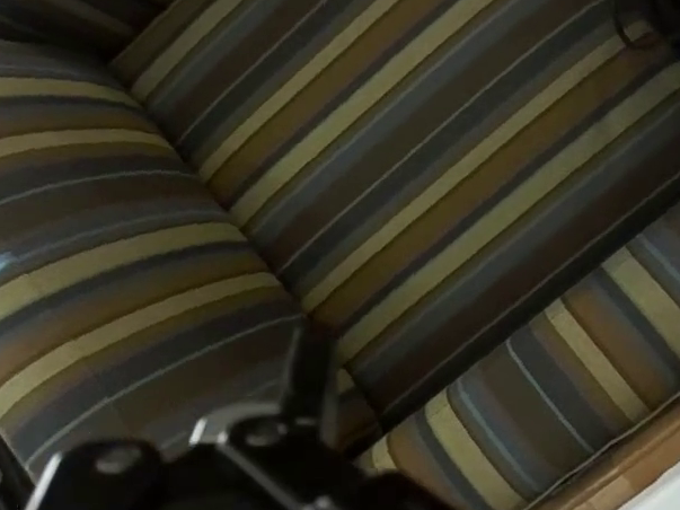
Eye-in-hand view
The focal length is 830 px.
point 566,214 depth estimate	897 mm
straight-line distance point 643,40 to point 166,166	560 mm
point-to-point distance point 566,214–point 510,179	75 mm
